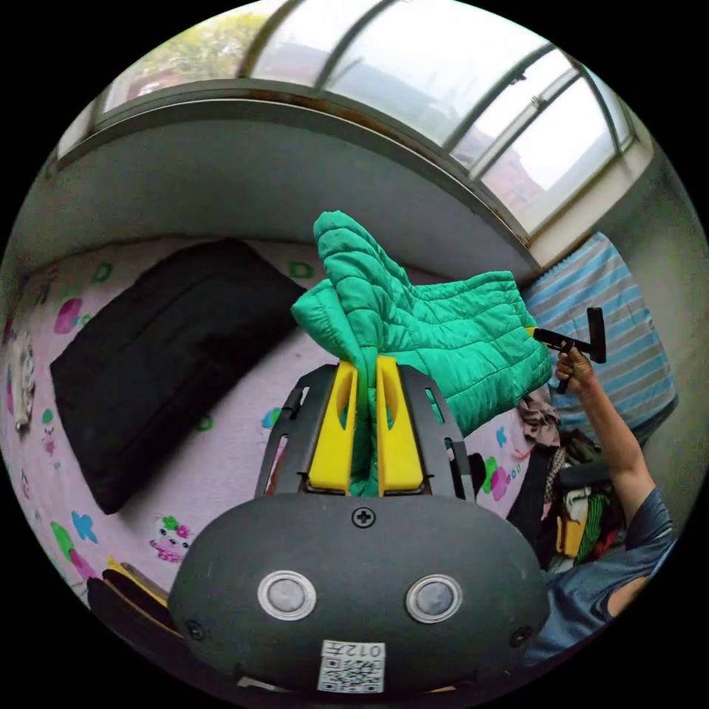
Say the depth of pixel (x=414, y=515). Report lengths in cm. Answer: I'd estimate 4.7 centimetres.
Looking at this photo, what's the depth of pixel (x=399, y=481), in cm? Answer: The camera is 6.1 centimetres from pixel (x=399, y=481).
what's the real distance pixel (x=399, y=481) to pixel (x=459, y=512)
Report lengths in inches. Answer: The distance is about 0.9 inches.
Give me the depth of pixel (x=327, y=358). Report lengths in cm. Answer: 46.4 centimetres, roughly.
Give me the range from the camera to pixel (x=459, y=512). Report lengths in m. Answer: Looks like 0.045 metres.
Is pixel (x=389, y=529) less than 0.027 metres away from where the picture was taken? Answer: No.
